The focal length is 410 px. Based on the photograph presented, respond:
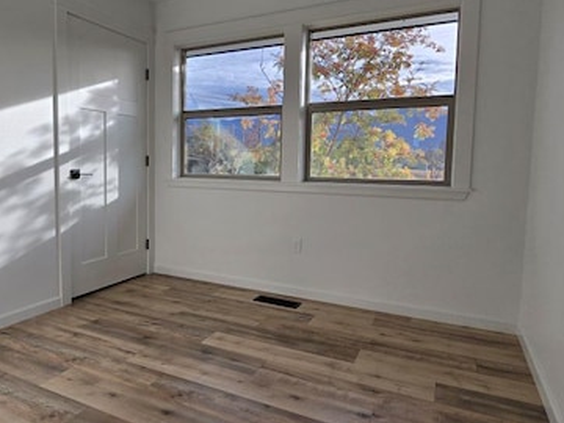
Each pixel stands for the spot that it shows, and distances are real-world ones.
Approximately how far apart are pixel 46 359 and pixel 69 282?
91 centimetres

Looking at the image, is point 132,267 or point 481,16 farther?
point 132,267

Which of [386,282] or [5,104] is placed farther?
[386,282]

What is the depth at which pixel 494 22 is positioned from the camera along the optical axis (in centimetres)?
270

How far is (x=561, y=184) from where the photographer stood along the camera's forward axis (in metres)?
1.98

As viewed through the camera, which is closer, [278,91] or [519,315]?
[519,315]

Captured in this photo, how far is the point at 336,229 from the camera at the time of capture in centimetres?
316

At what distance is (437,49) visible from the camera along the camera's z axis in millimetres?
2906

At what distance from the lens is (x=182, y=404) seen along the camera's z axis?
5.85 feet

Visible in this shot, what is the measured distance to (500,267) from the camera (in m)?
2.82

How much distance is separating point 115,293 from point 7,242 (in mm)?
974

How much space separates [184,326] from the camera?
2.62m

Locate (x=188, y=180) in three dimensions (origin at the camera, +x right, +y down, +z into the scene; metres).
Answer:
(-0.85, -0.27, 3.58)

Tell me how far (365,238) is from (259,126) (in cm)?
123

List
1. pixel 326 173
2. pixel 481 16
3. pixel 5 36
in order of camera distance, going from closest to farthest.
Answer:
pixel 5 36
pixel 481 16
pixel 326 173

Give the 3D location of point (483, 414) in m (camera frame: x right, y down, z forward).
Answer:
(0.82, 0.85, 1.92)

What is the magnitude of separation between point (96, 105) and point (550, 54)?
287 cm

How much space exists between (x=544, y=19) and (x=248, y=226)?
7.51ft

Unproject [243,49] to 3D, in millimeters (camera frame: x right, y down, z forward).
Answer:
(-344, -1357, 3402)

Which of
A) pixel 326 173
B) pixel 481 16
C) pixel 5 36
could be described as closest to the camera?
pixel 5 36

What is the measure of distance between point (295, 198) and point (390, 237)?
741 mm

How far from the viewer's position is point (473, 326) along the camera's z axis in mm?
2900

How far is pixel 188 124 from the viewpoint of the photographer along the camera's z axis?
3.63 metres
